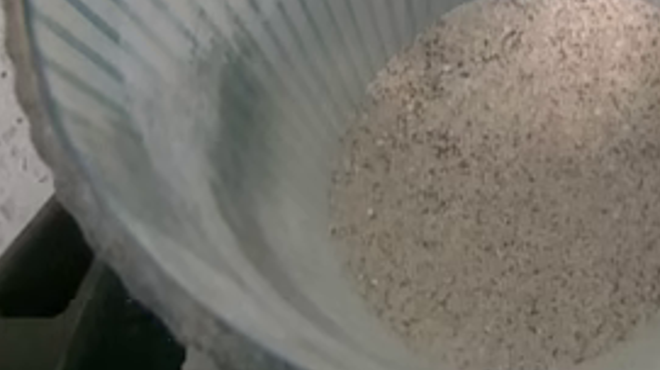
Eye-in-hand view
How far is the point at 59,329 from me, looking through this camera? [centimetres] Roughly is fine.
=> 8 centimetres.
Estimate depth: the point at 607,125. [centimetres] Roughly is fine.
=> 15 centimetres.
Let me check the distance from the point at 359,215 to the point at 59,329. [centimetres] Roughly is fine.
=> 8 centimetres.
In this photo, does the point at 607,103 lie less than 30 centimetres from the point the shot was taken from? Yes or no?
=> Yes.
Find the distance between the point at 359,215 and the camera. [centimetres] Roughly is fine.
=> 16 centimetres.
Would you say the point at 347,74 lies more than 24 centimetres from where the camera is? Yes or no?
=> No.
